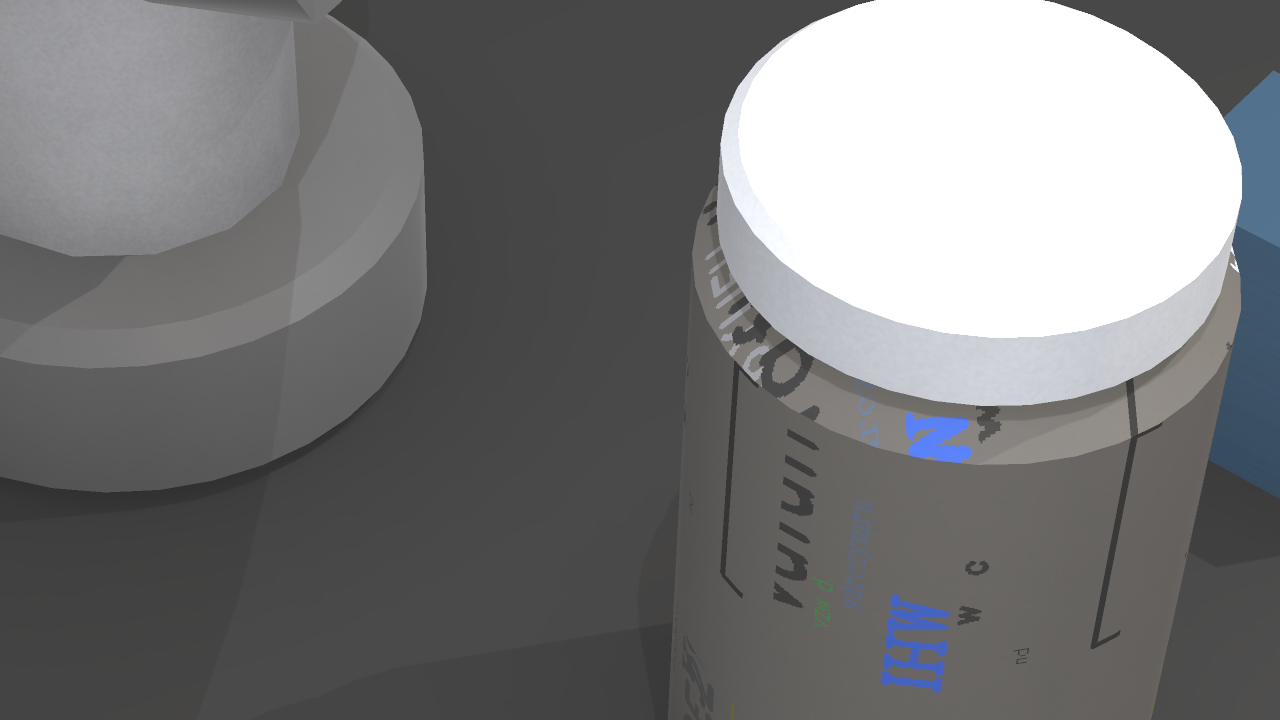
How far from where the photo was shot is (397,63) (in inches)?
22.82

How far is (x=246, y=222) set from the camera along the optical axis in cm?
49.7

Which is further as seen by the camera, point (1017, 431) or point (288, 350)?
point (288, 350)

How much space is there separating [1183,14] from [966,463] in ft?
0.790

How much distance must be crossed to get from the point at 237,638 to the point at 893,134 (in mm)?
150

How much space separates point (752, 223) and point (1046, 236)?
0.111 feet

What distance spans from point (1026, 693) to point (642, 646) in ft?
0.300

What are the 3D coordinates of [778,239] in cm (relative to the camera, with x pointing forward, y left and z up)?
(37.4, -1.6, 1.4)

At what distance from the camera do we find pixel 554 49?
58.4 cm

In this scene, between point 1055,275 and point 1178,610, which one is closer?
point 1055,275

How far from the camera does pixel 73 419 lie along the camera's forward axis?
48.8cm

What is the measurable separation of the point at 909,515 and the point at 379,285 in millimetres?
142

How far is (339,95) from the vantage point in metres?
0.519

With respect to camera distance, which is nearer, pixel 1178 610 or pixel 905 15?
pixel 905 15

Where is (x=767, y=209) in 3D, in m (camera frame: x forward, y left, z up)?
(0.376, -0.015, 0.017)

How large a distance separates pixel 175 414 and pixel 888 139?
0.485 ft

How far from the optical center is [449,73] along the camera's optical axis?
0.578m

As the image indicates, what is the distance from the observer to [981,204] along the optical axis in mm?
377

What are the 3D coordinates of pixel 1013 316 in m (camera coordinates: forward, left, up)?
(0.365, -0.042, 0.005)

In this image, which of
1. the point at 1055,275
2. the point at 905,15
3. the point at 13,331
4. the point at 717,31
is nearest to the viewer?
the point at 1055,275

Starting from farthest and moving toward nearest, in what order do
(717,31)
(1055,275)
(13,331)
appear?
1. (717,31)
2. (13,331)
3. (1055,275)

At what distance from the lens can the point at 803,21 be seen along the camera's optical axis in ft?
1.940

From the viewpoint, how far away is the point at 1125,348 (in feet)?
1.218
